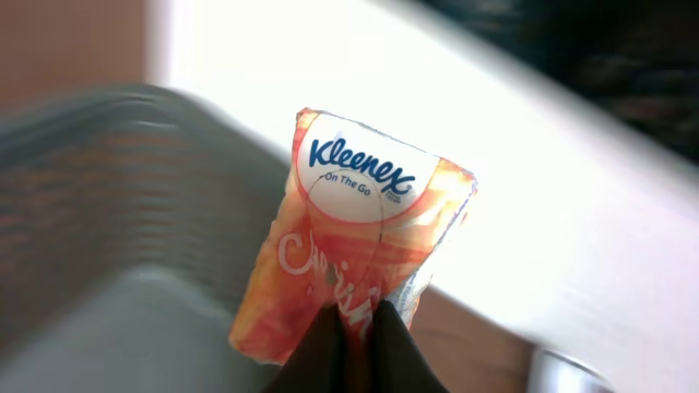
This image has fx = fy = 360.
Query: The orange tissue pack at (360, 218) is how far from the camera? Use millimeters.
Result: 87 mm
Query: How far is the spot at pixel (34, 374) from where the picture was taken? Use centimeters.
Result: 34.7 cm
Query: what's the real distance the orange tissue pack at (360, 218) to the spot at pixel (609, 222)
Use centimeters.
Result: 52.7 cm
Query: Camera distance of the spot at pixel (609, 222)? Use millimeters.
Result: 481 mm
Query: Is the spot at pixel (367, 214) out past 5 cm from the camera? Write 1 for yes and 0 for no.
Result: 1
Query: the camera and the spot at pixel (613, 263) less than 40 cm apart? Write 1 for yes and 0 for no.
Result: 0
